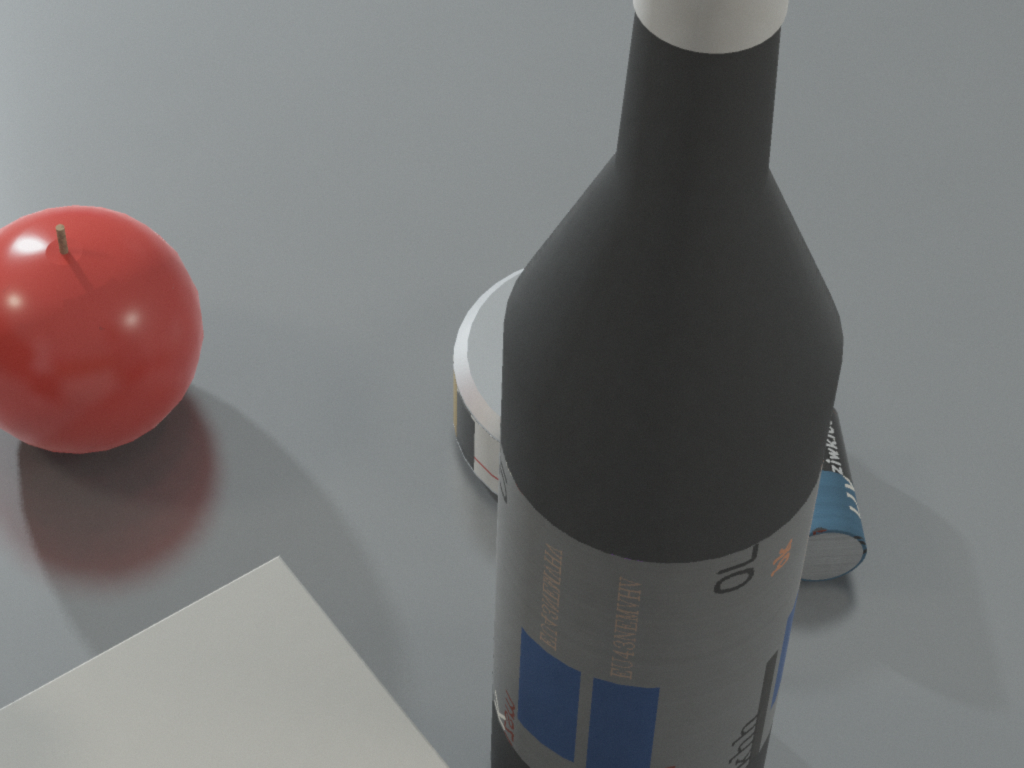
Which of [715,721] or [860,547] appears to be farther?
[860,547]

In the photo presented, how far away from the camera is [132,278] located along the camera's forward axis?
728mm

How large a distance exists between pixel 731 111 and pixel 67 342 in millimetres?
290

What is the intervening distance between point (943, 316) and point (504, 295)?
0.149 metres

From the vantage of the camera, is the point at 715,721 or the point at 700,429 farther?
the point at 715,721

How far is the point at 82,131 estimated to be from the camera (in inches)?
33.71

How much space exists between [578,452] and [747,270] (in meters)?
0.057

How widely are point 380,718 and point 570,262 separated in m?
0.158

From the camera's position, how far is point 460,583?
0.740 meters

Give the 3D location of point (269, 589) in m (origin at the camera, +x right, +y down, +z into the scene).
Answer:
(-0.064, 0.054, 0.659)

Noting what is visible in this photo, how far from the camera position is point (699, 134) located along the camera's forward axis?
19.32 inches

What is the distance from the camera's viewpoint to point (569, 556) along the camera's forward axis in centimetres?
57.3

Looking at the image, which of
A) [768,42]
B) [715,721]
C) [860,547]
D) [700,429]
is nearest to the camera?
[768,42]

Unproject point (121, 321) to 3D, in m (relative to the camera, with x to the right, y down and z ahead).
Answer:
(-0.113, -0.018, 0.722)

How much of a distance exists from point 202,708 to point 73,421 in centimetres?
12.8

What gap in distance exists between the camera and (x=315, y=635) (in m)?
0.650

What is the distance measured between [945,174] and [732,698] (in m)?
0.293

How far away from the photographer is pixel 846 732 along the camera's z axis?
2.332ft

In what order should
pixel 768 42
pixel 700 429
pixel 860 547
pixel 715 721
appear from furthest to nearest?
pixel 860 547
pixel 715 721
pixel 700 429
pixel 768 42

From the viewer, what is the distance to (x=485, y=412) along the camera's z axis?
29.09 inches

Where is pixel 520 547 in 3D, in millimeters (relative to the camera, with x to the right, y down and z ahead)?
(2, 39, 590)

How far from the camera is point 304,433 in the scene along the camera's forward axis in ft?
2.543
